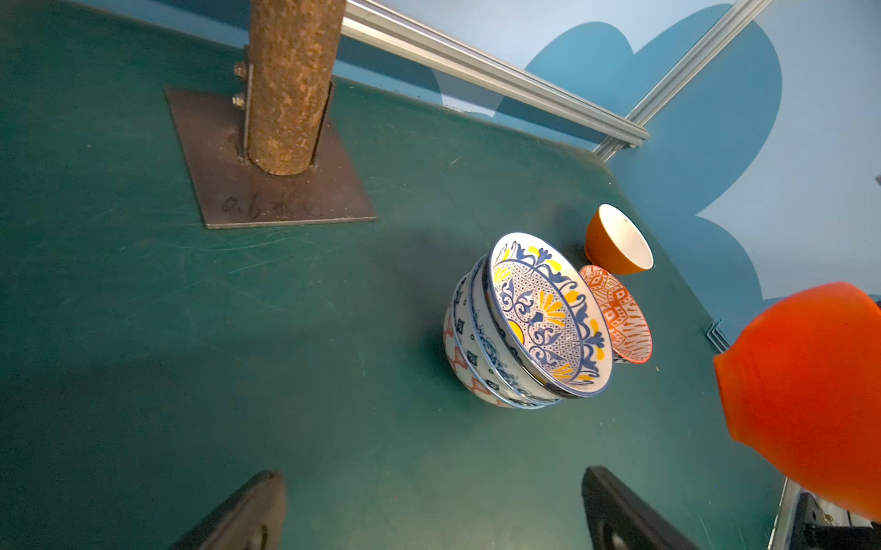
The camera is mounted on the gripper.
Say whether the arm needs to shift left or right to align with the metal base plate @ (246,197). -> left
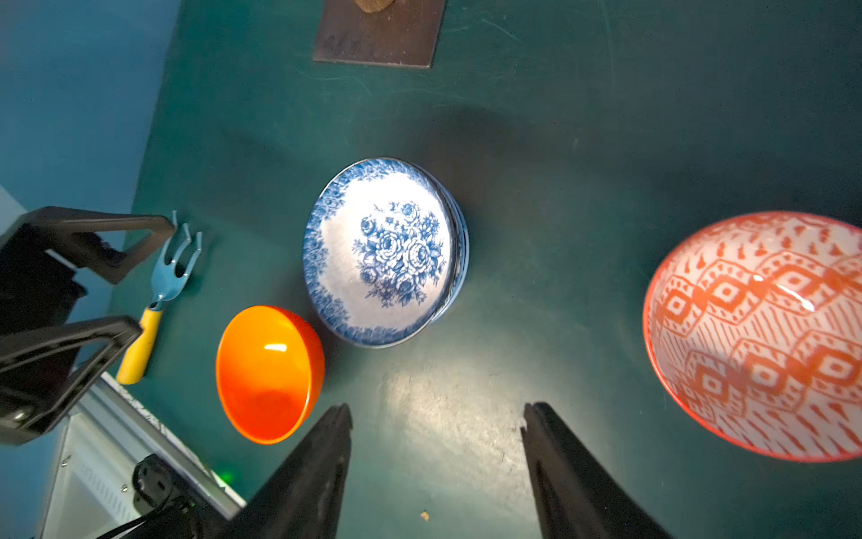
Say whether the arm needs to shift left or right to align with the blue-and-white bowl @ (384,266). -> left
